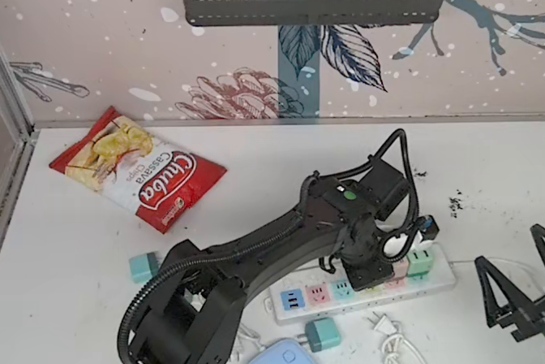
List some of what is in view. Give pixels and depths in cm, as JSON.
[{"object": "red Chuba chips bag", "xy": [146, 173], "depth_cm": 109.7}]
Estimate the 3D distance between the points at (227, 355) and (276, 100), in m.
0.72
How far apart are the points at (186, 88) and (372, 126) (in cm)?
40.2
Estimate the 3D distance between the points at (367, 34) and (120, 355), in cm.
80.9
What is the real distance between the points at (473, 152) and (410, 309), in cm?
39.5
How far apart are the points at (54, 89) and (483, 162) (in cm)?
88.1
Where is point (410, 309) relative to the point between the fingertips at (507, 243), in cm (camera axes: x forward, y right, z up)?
24.9, -5.8, -13.6
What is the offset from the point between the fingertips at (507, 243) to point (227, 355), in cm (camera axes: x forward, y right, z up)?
-10.5, -32.7, -10.1
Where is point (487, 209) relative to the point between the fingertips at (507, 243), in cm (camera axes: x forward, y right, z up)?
38.7, 11.7, 1.6
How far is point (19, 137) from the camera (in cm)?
126.6
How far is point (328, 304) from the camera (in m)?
0.94
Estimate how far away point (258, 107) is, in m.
1.26
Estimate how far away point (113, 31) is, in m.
1.12
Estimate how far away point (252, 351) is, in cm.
91.5
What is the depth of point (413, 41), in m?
1.14
